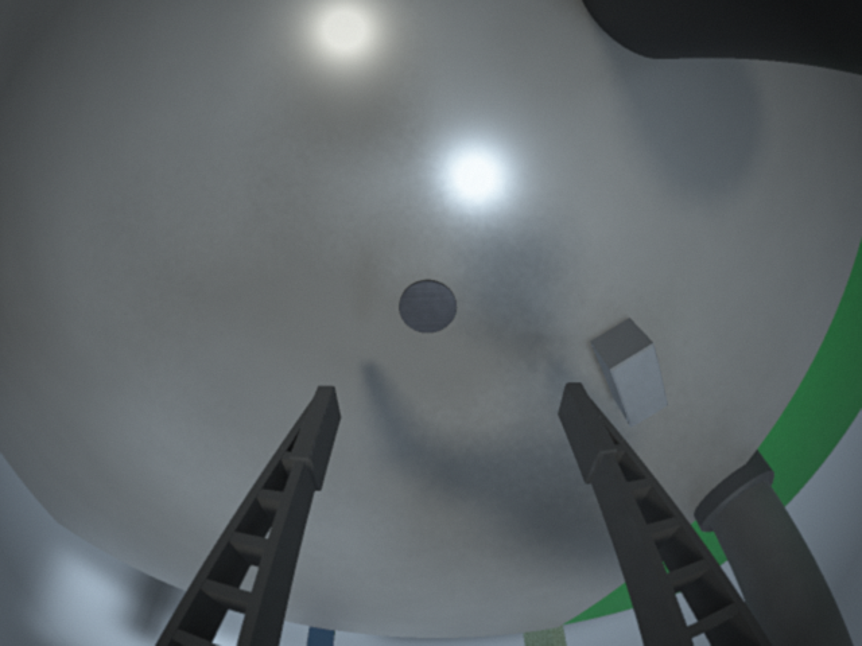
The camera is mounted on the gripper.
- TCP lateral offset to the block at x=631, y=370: right: 70 mm
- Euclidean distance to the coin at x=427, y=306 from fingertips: 37 mm
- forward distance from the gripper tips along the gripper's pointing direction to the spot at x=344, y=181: 32 mm
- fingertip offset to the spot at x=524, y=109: right: 24 mm, up: 89 mm, forward: 33 mm
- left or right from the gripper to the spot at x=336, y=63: left
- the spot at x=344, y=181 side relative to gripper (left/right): left
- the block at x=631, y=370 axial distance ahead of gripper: 12 mm
